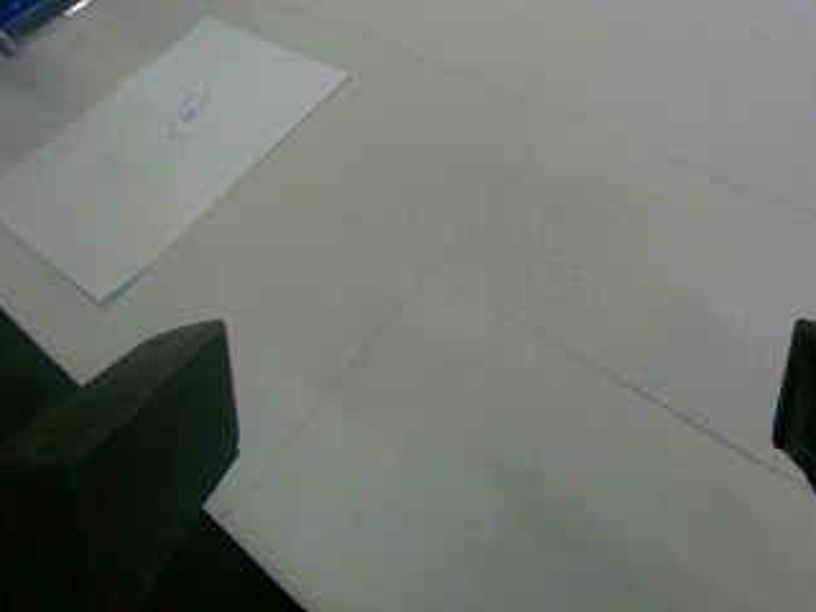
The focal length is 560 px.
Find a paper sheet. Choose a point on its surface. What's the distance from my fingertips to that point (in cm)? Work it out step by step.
Where the fingertips would meet: pixel (496, 337), depth ≈ 11.2 cm
Paper sheet: pixel (110, 192), depth ≈ 24.6 cm
Forward = object depth − fingertip depth = 24.6 − 11.2 = 13.4 cm
Right of the fingertips ≈ -16.2 cm
Down from the fingertips ≈ -5.7 cm
Straight-line distance = √(forward² + right² + down²) = √(13.4² + (-16.2)² + (-5.7)²) = 21.8 cm
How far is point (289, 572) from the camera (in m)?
0.16
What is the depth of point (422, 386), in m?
0.18
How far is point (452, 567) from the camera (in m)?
0.16
